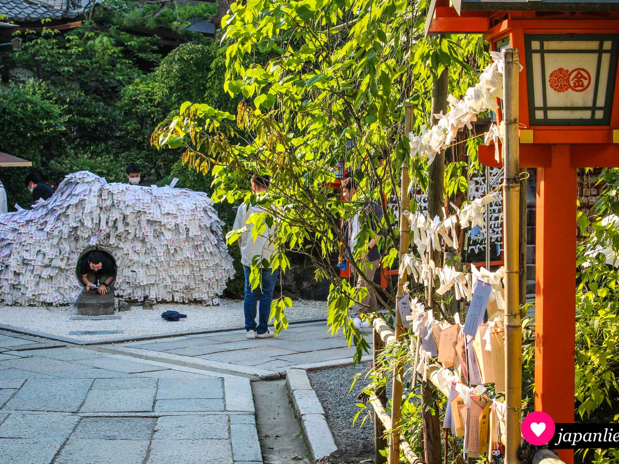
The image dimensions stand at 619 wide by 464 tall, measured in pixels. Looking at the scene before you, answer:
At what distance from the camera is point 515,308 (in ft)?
7.22

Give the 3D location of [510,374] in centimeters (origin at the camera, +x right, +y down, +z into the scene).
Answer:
(63, 45, 223)

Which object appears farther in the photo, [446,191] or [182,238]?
[182,238]

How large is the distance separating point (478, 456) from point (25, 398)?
15.1 feet

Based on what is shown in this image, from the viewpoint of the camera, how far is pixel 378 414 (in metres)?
3.98

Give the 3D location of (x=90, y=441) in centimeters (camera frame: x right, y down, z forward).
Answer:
(-155, 148, 501)

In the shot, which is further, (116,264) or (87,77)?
(87,77)

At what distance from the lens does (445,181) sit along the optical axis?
457 cm

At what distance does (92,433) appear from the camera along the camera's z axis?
516 cm

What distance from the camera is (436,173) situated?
3.66 metres

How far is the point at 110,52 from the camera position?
16.9 meters

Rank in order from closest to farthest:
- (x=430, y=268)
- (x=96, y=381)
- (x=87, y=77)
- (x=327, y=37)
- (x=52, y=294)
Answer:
(x=430, y=268) < (x=327, y=37) < (x=96, y=381) < (x=52, y=294) < (x=87, y=77)

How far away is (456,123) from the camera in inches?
99.3

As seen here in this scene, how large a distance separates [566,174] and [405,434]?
1973 mm

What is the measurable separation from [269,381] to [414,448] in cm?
362

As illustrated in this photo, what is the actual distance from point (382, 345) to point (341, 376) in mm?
2599

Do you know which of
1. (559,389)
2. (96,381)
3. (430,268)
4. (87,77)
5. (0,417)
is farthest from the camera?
(87,77)

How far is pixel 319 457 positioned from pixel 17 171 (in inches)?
447

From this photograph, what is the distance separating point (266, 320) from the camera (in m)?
8.91

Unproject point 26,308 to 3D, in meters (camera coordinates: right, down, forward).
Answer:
(-4.13, 1.12, 10.34)

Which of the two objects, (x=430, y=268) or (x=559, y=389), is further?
(x=430, y=268)

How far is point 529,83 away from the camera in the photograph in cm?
247

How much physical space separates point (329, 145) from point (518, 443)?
7.76 feet
